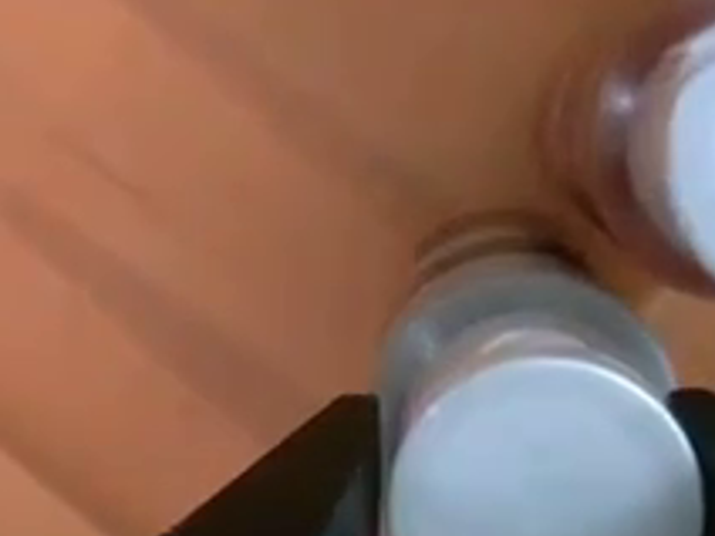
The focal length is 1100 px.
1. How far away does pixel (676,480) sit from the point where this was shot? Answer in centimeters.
Roughly 8.9 centimetres.
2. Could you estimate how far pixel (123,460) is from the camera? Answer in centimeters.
Close to 19.8 centimetres.
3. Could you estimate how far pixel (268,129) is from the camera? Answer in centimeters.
Approximately 18.7 centimetres.
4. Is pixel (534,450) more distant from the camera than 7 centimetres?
Yep
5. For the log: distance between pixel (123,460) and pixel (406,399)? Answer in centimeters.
approx 10.7 centimetres
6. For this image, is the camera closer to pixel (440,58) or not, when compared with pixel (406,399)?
Nope
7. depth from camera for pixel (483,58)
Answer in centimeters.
Pixel (483,58) sits about 18.2 centimetres away.
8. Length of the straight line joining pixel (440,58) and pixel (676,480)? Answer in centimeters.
roughly 10.8 centimetres
